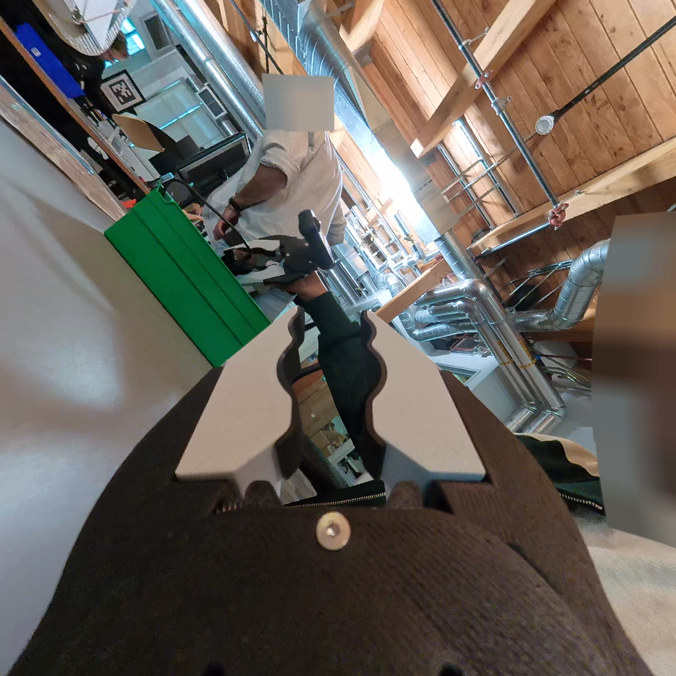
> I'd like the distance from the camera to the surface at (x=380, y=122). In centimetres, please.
Roughly 262.0 cm.
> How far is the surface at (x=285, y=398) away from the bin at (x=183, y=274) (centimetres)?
Roughly 38.4 cm.
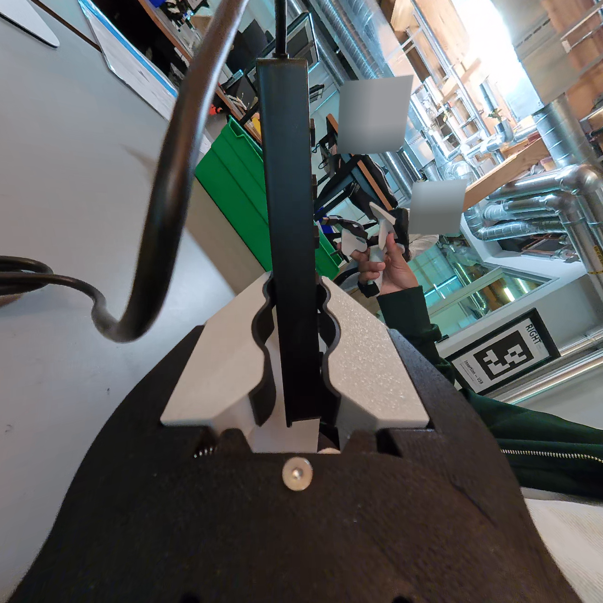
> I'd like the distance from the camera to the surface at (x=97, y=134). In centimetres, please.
Roughly 24.8 cm.
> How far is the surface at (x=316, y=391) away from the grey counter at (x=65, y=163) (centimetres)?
Roughly 24.6 cm.
